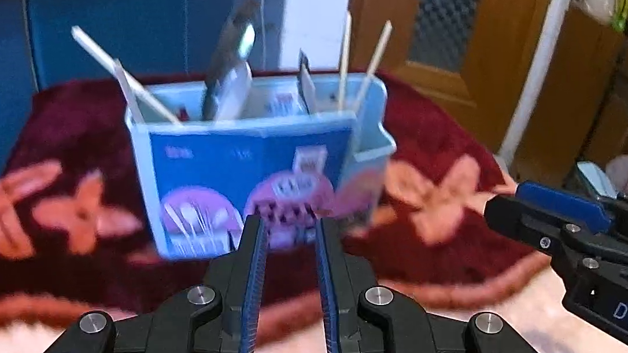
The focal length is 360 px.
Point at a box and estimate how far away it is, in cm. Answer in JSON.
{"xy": [294, 167], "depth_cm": 22.1}
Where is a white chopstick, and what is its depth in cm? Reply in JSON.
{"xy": [136, 86], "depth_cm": 23.5}
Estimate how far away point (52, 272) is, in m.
0.21
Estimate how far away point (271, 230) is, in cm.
25.2
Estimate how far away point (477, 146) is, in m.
0.42
